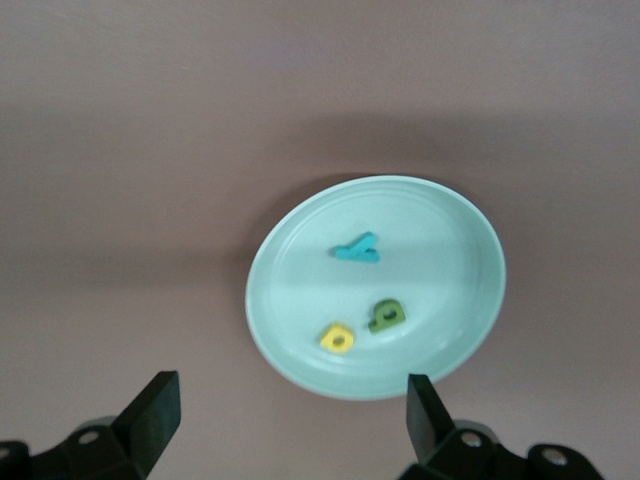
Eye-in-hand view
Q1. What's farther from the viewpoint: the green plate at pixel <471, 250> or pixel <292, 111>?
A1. green plate at pixel <471, 250>

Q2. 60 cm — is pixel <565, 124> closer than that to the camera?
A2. Yep.

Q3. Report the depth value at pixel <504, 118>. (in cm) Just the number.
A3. 27.1

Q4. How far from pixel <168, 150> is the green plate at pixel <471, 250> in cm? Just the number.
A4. 23.2

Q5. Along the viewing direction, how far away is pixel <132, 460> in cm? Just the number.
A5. 11.2

